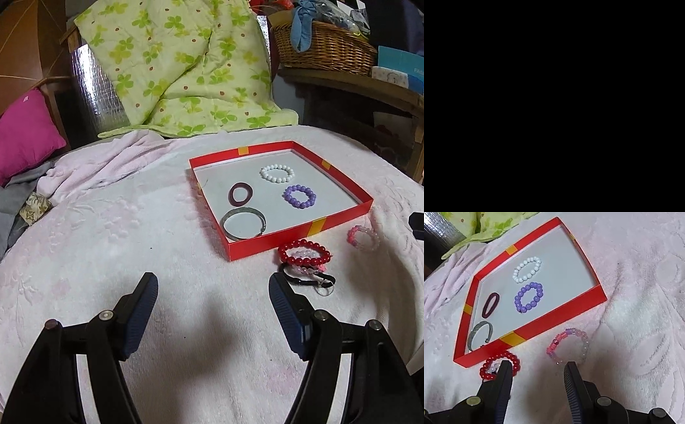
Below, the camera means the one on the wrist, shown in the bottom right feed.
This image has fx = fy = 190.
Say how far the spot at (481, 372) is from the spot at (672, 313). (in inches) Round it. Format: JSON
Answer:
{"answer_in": 10}
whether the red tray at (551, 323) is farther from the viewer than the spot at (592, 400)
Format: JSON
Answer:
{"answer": true}
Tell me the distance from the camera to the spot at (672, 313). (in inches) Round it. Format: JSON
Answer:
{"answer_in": 7}
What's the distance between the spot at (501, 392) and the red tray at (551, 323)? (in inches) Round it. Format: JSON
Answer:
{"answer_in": 6}
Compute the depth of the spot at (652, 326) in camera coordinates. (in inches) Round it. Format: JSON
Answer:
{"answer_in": 7}
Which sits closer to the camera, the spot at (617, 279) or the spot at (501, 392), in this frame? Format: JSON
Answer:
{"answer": "spot at (501, 392)"}
